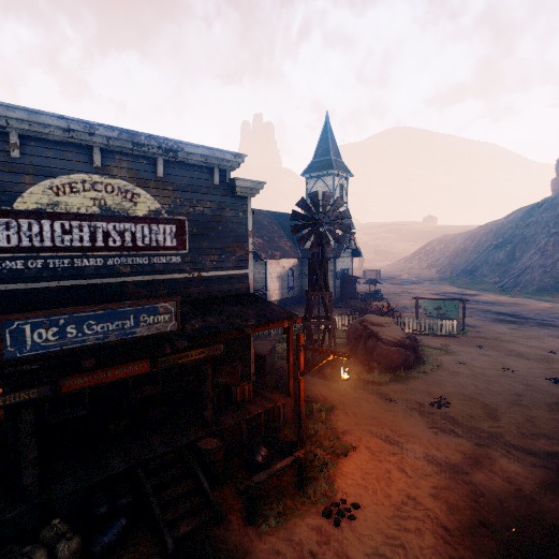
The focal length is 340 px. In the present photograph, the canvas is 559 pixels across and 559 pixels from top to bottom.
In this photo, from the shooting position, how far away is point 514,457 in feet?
32.2

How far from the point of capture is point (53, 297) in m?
7.99

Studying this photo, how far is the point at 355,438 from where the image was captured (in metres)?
10.7

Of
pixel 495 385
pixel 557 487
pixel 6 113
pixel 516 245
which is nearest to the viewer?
pixel 6 113

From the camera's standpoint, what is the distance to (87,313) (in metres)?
6.76

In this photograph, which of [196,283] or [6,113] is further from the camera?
[196,283]

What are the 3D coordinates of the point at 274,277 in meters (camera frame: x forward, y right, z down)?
(32.98, -0.57, -0.22)

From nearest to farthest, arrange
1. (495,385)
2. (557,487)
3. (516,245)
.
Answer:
1. (557,487)
2. (495,385)
3. (516,245)

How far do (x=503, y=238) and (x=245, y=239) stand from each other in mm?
64459

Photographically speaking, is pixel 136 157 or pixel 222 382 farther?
pixel 222 382

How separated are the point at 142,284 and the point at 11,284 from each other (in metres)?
3.00

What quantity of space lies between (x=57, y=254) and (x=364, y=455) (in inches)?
381

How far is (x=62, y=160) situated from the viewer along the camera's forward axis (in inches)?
314

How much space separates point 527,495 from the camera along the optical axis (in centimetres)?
835

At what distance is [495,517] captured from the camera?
25.0 ft

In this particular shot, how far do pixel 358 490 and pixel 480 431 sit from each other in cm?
520

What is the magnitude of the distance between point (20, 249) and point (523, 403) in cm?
1668

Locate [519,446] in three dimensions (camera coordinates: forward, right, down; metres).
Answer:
(10.33, 6.93, 4.84)

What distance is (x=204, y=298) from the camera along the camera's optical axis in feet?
35.5

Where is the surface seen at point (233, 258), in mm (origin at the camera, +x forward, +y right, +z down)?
(11633, -1591, -736)

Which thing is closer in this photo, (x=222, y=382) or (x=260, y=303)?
(x=222, y=382)

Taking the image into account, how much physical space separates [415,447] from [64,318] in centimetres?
987

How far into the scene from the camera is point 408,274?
67914 mm
